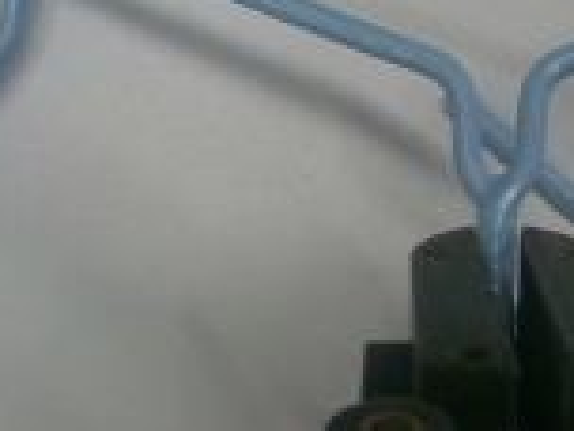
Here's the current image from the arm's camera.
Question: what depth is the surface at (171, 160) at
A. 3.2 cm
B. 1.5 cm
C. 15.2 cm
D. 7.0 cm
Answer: C

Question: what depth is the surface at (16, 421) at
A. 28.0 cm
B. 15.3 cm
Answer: B

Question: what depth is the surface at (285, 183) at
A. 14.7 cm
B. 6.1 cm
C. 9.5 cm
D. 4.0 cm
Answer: A

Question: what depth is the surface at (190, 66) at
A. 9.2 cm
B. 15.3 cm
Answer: B

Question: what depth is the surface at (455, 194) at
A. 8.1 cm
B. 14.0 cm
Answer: B

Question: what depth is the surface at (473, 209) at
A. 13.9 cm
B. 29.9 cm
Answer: A

